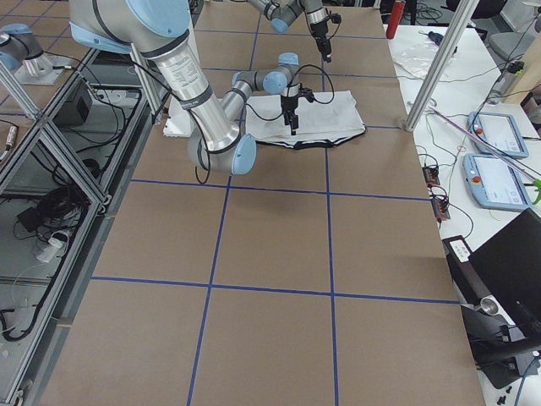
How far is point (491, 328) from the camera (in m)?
1.00
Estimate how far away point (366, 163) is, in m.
1.33
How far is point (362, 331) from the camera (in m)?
0.94
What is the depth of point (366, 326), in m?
0.95
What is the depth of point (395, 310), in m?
0.98
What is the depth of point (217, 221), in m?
1.17
